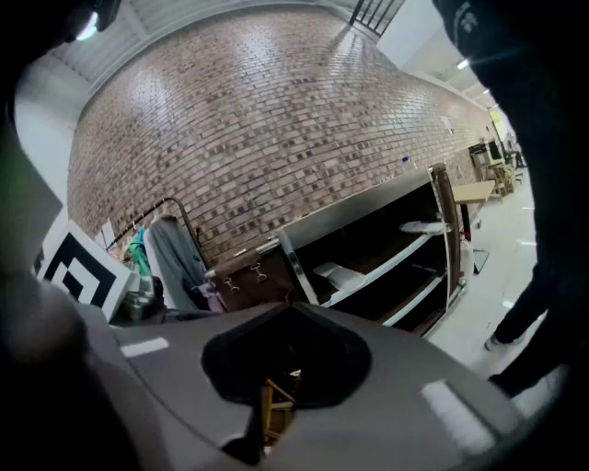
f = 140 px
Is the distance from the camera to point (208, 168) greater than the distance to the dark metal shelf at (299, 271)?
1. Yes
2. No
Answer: 1. Yes
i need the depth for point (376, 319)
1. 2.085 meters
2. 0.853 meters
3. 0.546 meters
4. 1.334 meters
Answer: 3. 0.546 meters
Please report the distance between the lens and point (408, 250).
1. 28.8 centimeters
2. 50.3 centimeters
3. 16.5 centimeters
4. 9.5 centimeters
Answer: 2. 50.3 centimeters
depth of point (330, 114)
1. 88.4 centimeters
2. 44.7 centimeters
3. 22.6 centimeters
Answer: 1. 88.4 centimeters
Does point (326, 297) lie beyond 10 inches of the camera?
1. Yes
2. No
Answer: 1. Yes
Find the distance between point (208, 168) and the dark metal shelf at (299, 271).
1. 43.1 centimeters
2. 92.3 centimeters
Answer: 2. 92.3 centimeters
